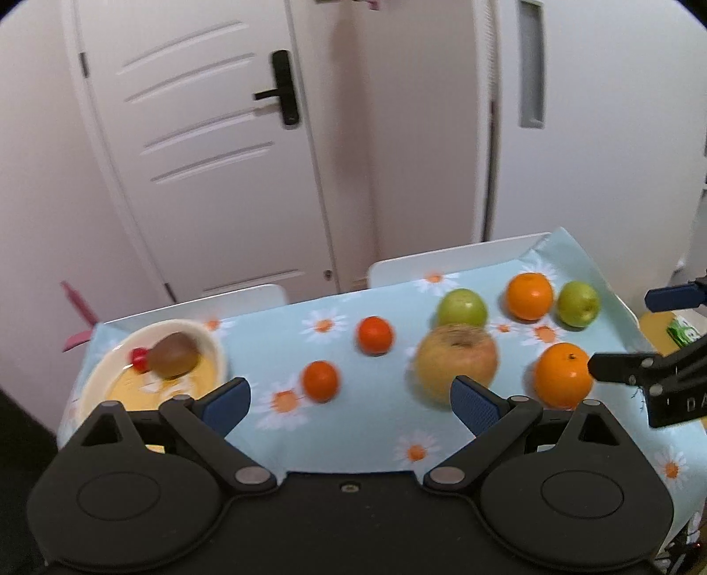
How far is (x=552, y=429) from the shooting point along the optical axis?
81 mm

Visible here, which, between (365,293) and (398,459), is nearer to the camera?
(398,459)

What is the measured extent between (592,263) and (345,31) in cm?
104.4

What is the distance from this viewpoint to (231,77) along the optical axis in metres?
0.865

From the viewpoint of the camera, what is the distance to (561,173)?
42.6cm

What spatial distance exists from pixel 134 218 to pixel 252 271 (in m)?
0.582

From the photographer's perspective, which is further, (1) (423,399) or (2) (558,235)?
(2) (558,235)

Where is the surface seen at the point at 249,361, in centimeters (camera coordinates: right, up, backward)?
(-11.2, -6.1, -35.2)

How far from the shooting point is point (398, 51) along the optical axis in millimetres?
530

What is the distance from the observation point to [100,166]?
2.998ft

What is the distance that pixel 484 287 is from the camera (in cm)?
39.2

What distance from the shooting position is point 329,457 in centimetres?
25.9

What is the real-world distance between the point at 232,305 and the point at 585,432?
0.388 meters

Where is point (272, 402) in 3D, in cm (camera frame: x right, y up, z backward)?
(-7.6, -9.5, -30.9)

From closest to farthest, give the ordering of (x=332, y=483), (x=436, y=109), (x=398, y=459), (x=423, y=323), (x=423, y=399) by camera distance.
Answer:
(x=332, y=483) < (x=398, y=459) < (x=423, y=399) < (x=423, y=323) < (x=436, y=109)

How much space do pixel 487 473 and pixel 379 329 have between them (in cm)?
26.4

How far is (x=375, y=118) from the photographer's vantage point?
0.878m

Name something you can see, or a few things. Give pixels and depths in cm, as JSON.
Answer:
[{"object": "small red fruit", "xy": [139, 358], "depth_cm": 33.3}, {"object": "table", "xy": [398, 266], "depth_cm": 40.1}, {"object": "kiwi", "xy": [173, 356], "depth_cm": 32.1}, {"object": "large yellow-red apple", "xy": [454, 354], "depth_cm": 24.9}, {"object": "closed door", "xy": [212, 146], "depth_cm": 101.4}, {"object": "cream bowl", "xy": [212, 343], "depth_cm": 33.2}]
